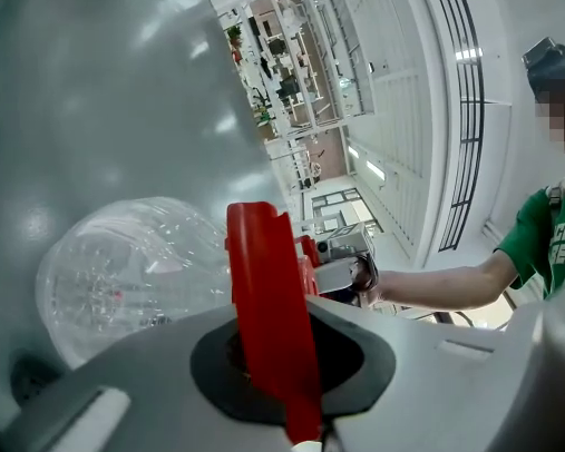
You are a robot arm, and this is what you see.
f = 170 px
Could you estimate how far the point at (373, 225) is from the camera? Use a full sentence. From where the picture was taken, the point at (373, 225) is about 535.9 cm away.
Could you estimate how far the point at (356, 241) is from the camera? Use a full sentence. From where the picture was taken, the point at (356, 241) is about 25.6 cm away.
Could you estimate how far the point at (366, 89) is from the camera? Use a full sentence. From where the picture was taken, the point at (366, 89) is about 170.6 cm away.
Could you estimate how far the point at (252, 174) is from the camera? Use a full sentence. From where the picture was taken, the point at (252, 174) is about 155.5 cm away.
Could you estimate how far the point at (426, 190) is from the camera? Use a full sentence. From where the picture was taken, the point at (426, 190) is about 226.8 cm away.
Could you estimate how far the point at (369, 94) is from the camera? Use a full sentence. From where the picture was taken, the point at (369, 94) is about 167.5 cm away.
